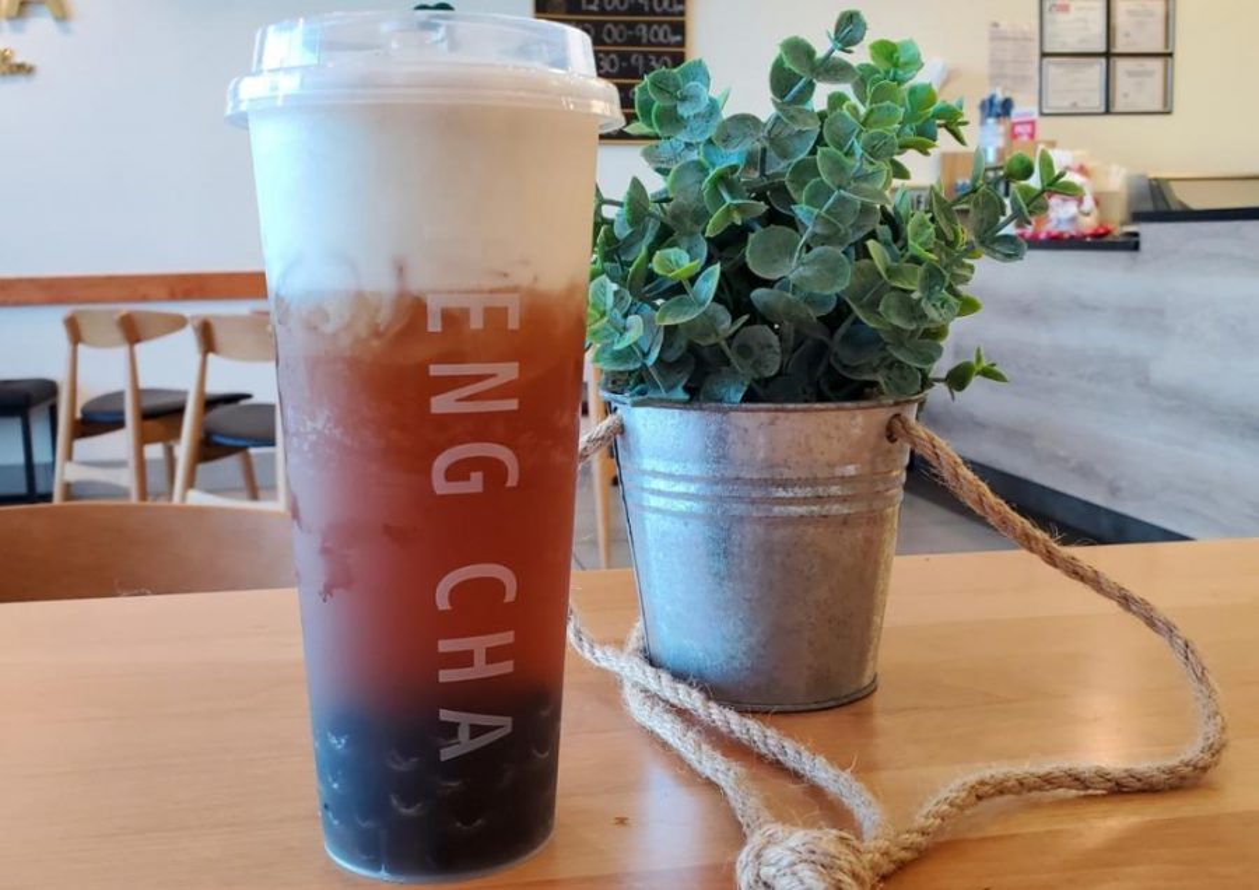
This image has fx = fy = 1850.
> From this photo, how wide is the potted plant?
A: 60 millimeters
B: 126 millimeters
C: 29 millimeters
B
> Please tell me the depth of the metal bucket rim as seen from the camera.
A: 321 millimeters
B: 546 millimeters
B
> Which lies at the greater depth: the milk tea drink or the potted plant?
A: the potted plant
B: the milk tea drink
A
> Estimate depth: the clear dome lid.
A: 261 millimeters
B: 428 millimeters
B
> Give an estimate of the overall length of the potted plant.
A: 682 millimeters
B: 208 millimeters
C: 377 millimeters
B
